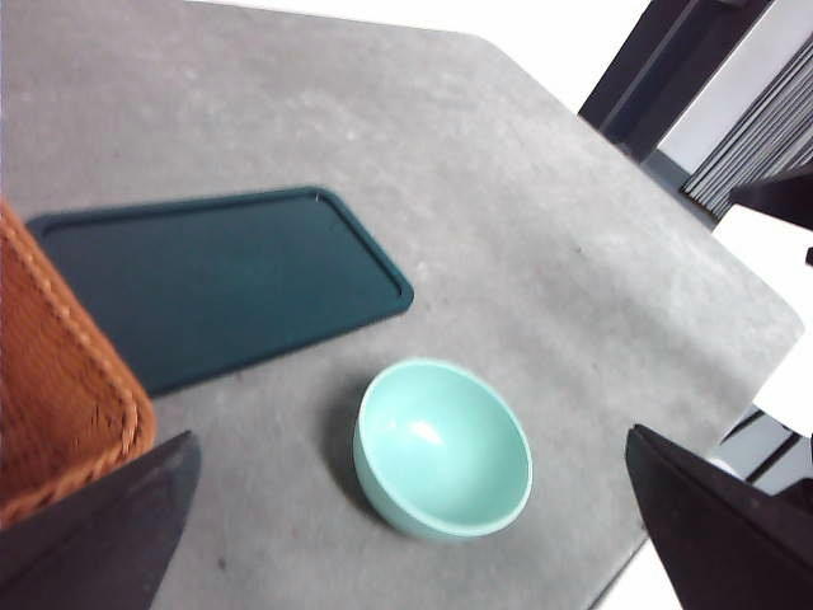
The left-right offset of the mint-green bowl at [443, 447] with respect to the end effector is 1.9 cm to the right.
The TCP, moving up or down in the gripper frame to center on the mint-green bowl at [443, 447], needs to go 17.0 cm down.
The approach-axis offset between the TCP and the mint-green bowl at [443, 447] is 24.7 cm.
